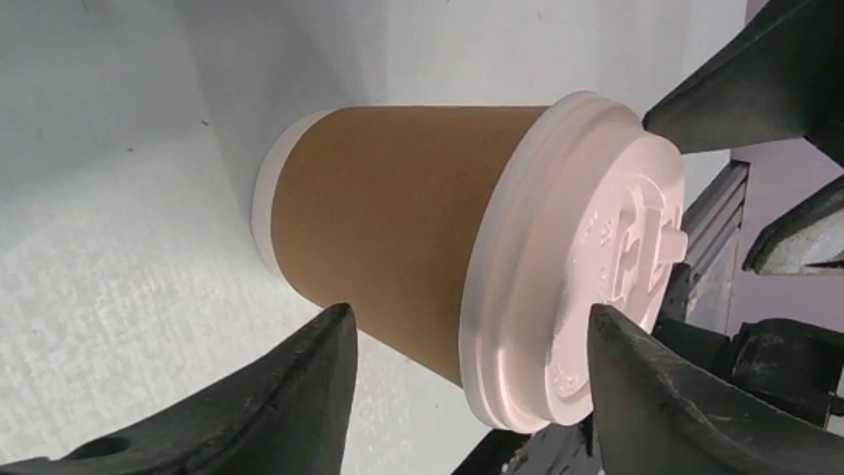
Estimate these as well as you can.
Input: gap between jaw tips and the white lid at (581, 243), in meters? Round it. Tell me briefly.
Output: The straight-line distance between the gripper tips and the white lid at (581, 243) is 0.03 m.
Input: gripper pushed 0.04 m where it points... still short of the cup?
Output: no
